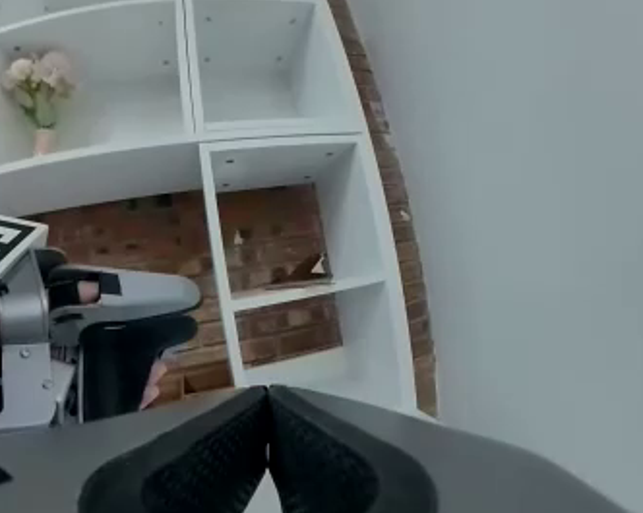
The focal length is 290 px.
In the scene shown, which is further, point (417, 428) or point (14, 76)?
point (14, 76)

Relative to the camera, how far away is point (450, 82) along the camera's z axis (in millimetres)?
653

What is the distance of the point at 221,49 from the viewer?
0.571m

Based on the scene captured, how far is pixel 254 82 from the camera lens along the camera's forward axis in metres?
0.689

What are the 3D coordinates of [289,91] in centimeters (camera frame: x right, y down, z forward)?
(-7.5, -44.7, 72.3)

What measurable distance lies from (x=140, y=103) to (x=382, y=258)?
0.656 metres

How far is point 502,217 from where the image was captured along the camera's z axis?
0.619 meters

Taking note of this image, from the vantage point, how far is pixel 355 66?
0.900 metres

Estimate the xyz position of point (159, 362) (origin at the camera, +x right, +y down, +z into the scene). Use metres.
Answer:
(-0.125, 0.087, 0.202)

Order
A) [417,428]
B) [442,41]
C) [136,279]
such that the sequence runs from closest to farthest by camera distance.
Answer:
[417,428]
[136,279]
[442,41]

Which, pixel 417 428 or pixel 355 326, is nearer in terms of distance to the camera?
pixel 417 428

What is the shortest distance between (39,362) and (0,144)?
1.904 feet

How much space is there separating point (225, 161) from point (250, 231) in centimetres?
28.3

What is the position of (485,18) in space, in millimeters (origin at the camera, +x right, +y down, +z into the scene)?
(380, -506, 503)

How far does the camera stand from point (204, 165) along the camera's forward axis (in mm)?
400

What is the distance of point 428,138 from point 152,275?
2.611ft

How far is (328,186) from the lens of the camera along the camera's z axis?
24.94 inches

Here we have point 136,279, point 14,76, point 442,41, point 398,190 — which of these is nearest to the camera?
point 136,279

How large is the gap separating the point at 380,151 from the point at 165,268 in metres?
0.716

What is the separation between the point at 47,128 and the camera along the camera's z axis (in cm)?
40.6

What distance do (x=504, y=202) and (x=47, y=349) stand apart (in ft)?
2.491

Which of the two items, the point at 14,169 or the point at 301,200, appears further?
the point at 301,200

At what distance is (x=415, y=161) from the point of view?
2.772 ft
